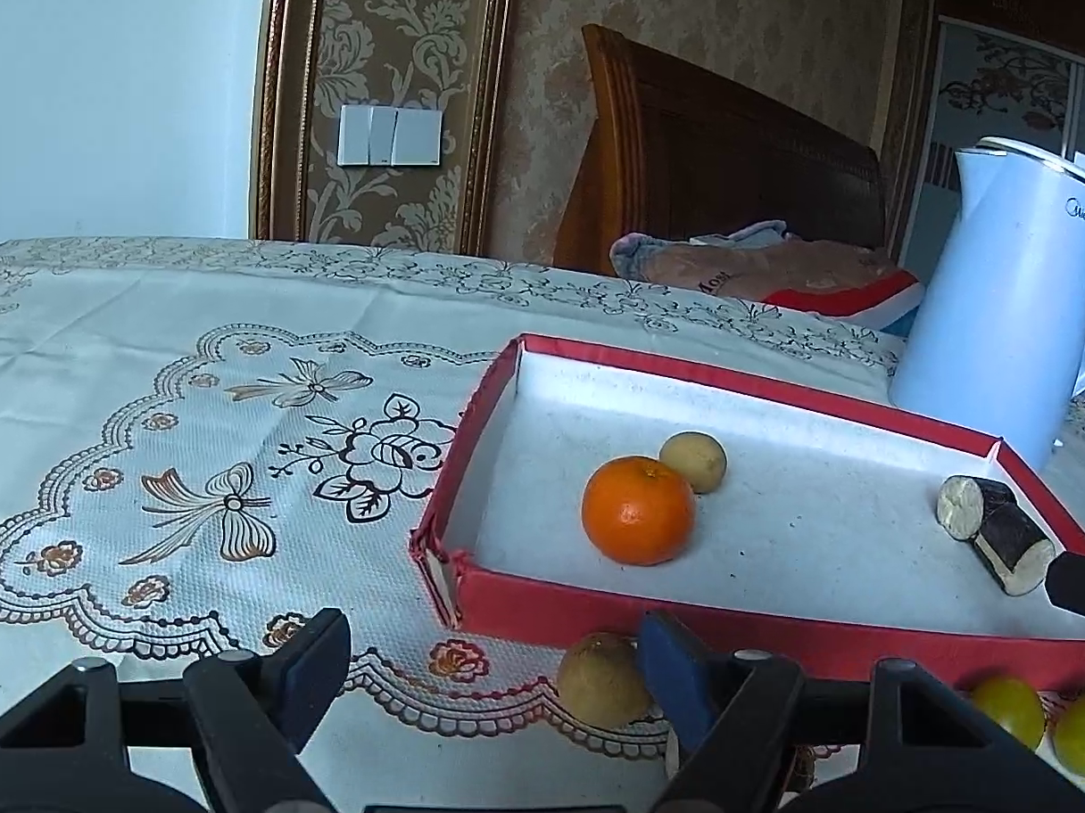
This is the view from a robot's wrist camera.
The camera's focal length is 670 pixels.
<question>how wide would u say the orange is</question>
<answer>1.6 inches.</answer>
<question>What is the distance between the camera and the orange?</question>
<answer>9.2 inches.</answer>
<question>Estimate the camera's range to the small brown-yellow fruit at (691, 453).</question>
<answer>11.4 inches.</answer>
